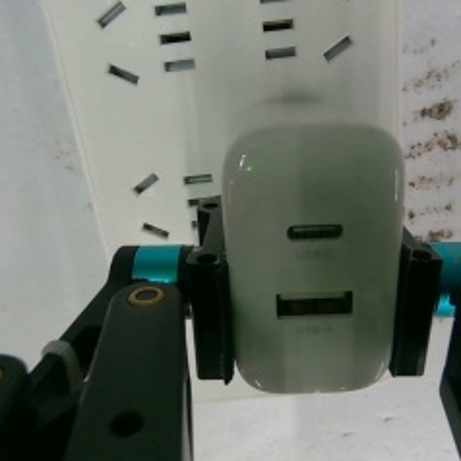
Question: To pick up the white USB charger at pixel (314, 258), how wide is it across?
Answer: To grasp the white USB charger at pixel (314, 258), the gripper must open about 3.2 cm.

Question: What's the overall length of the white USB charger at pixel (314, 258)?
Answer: From one end to the other, the white USB charger at pixel (314, 258) is roughly 5.2 cm.

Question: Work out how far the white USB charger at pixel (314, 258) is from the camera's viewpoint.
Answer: From the viewpoint of this photo, the white USB charger at pixel (314, 258) is 7.7 cm away.

